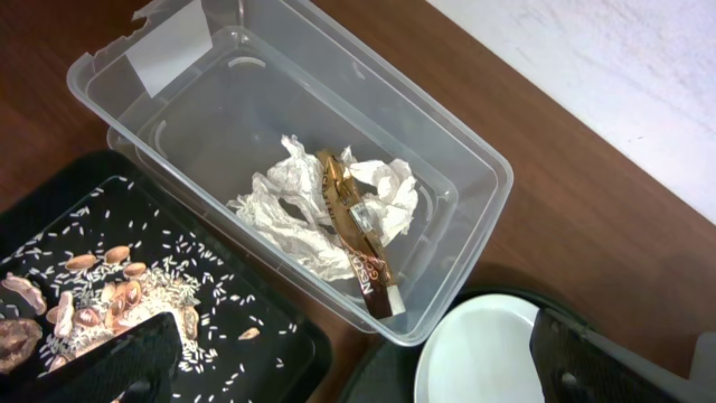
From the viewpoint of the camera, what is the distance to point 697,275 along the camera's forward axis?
47.8 centimetres

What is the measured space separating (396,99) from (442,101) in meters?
0.134

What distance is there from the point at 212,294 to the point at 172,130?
165 mm

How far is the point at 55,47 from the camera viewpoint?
1.156ft

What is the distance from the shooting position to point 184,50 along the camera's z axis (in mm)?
333

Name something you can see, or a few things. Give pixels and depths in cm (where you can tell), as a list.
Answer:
- clear box (448,147)
- shallow black tray (270,337): 32.8 cm
- gold wrapper (360,245): 33.3 cm

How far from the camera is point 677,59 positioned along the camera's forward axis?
1.263 ft

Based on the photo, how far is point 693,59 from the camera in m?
0.377

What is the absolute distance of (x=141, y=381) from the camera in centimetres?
8.0

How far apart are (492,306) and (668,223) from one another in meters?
0.311

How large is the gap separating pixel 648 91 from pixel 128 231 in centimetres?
58.1

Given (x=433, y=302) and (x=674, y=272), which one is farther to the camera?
(x=674, y=272)

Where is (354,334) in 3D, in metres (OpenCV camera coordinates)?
(-0.005, 0.126, 0.349)

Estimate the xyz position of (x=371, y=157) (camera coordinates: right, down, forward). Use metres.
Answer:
(0.014, -0.050, 0.400)

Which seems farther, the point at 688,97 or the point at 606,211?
the point at 606,211

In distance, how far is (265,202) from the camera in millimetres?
336

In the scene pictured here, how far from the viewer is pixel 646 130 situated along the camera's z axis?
0.463 metres

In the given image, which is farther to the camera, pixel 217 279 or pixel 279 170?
pixel 279 170
